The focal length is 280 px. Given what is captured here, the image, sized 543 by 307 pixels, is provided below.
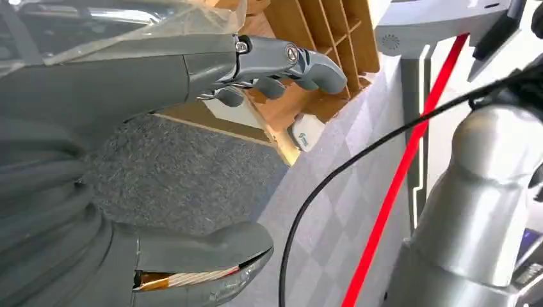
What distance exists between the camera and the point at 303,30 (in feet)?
1.03

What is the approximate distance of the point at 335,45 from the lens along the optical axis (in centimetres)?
33.4

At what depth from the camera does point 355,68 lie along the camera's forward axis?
0.38m

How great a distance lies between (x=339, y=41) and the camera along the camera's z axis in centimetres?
33.6

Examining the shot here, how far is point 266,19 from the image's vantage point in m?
0.33

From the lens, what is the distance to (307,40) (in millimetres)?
323

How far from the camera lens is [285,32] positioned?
331 mm

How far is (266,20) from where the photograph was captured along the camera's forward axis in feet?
1.08
